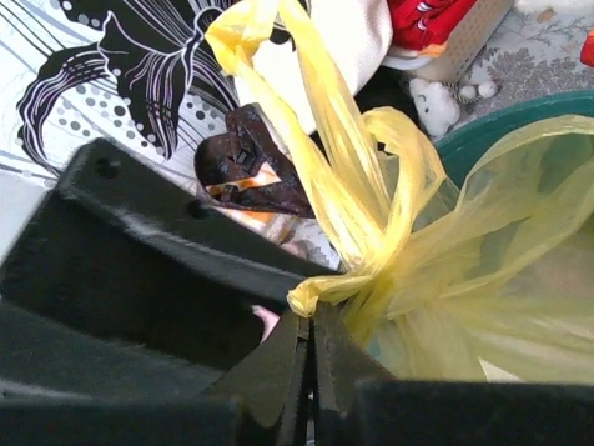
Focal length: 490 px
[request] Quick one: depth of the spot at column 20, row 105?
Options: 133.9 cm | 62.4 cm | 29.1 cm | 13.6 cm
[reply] 62.4 cm
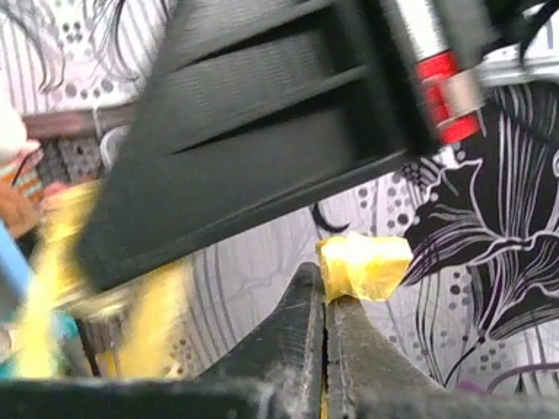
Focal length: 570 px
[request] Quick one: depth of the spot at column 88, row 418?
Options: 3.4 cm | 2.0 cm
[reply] 3.4 cm
